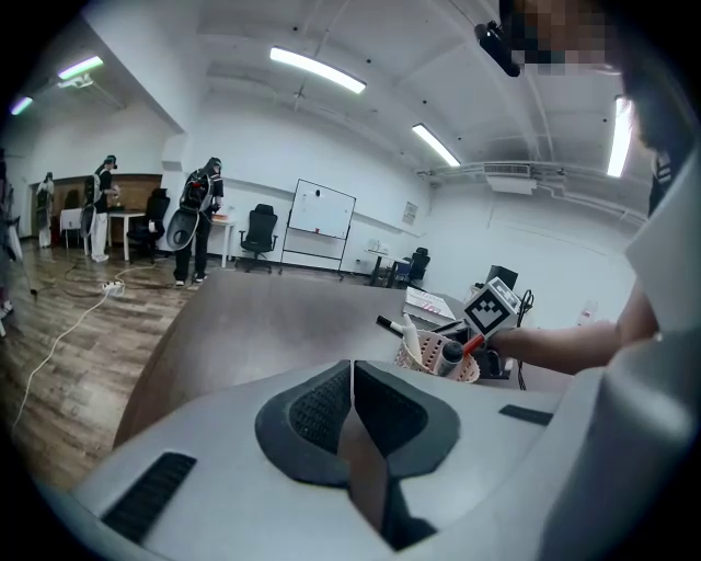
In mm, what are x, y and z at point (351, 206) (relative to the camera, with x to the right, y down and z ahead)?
(-6, -1490, 3201)

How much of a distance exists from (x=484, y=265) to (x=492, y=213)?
1209 mm

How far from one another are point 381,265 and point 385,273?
21.0cm

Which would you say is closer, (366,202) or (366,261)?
(366,202)

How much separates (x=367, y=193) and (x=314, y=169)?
1.237 meters

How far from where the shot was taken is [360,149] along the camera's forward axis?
294.9 centimetres

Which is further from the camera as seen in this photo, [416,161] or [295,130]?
[416,161]

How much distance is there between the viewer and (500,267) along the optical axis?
91.89 inches

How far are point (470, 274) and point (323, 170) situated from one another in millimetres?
3818

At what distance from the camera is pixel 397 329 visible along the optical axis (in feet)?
1.230

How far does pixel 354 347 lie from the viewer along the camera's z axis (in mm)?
282

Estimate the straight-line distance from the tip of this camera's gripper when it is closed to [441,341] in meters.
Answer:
0.130

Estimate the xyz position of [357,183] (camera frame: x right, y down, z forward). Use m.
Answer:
(0.133, -2.037, 3.208)

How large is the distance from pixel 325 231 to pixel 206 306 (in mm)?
3069

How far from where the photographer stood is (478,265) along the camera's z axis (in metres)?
3.125

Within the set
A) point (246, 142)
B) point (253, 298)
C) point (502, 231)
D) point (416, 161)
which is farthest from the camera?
point (416, 161)

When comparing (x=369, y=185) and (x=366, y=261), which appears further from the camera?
(x=366, y=261)

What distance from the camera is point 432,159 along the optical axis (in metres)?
3.152

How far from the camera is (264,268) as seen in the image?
278.3 cm

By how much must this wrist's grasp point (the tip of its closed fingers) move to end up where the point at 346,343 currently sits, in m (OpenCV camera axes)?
(-0.017, 0.064, 0.179)

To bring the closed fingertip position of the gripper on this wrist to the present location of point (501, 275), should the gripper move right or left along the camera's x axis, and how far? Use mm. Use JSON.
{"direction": "right", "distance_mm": 2624}

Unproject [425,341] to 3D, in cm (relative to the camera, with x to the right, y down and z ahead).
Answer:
(9.3, 7.8, 19.0)

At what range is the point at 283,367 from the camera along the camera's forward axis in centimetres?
19.7

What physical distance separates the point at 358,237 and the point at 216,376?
12.375 feet

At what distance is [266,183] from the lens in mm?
2499

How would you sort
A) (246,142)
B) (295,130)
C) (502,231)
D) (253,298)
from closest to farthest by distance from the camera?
(253,298) → (246,142) → (295,130) → (502,231)

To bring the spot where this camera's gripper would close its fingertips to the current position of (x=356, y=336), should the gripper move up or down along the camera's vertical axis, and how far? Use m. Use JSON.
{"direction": "down", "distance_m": 0.062}
